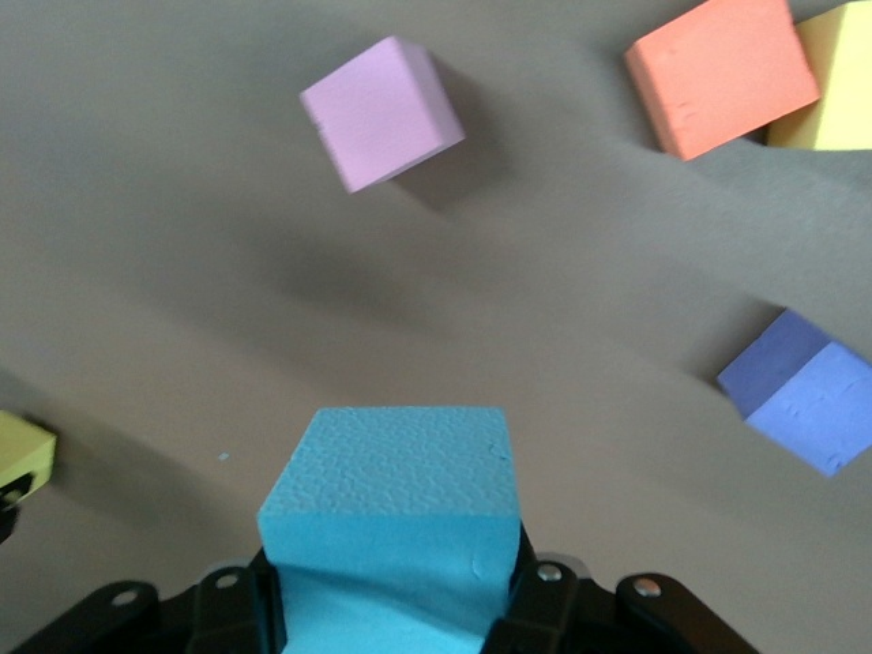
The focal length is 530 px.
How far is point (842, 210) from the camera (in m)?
0.299
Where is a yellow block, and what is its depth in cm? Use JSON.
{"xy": [837, 37], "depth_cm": 22.8}
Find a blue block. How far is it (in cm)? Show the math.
Position in the image: (388, 521)
Endpoints: (260, 530), (519, 530)
Size in the image = 519 - 260 = 259 px
True size ≈ 6.1 cm
Depth = focal length × true size / size in the image = 530 × 6.1 / 259 = 12.5 cm
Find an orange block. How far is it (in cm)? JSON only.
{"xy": [722, 71], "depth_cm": 24.1}
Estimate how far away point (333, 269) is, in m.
0.390
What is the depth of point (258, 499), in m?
0.493
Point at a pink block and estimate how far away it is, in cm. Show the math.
Position in the image: (383, 115)
Endpoints: (355, 59), (410, 167)
Size in the image = √((410 - 355)² + (167 - 59)²) = 121 px
True size ≈ 6.1 cm
Depth = focal length × true size / size in the image = 530 × 6.1 / 121 = 26.7 cm
